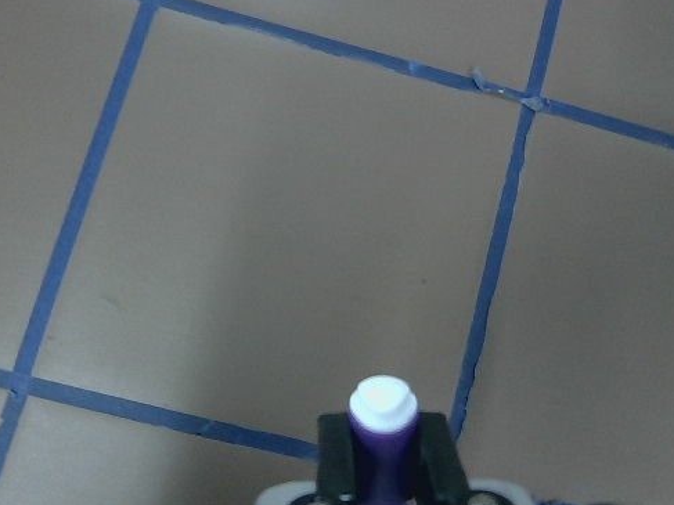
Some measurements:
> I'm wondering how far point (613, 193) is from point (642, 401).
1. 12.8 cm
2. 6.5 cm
1
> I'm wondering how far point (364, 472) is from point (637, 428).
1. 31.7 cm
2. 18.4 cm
1
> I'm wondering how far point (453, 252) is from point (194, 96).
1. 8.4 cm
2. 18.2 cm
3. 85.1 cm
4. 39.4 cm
2
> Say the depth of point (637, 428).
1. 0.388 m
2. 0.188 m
1
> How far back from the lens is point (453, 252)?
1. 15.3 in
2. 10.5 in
1
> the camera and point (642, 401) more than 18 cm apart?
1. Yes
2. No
1
